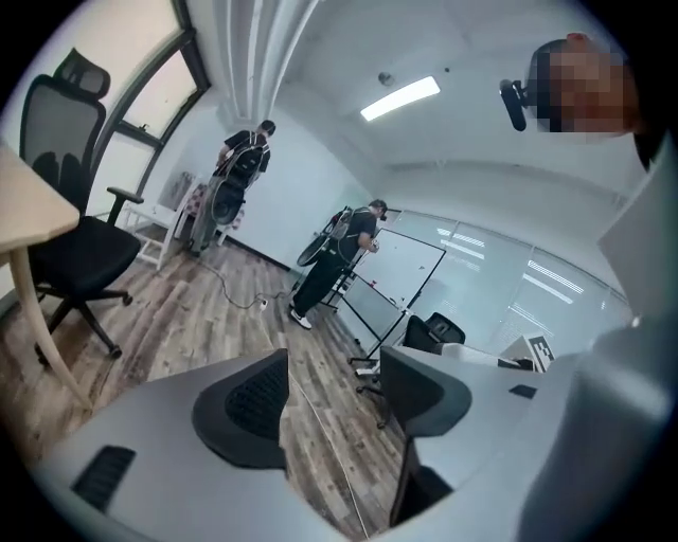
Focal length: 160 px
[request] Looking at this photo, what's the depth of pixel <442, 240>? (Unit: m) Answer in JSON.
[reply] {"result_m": 2.09}
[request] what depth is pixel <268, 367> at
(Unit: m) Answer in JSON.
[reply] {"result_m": 0.07}
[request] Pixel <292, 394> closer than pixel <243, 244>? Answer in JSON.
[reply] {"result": true}
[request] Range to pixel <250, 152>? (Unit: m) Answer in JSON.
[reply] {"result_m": 1.28}
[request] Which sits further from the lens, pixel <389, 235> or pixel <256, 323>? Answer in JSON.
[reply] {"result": "pixel <389, 235>"}
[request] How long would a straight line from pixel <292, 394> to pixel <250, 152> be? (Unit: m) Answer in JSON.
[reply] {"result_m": 2.15}
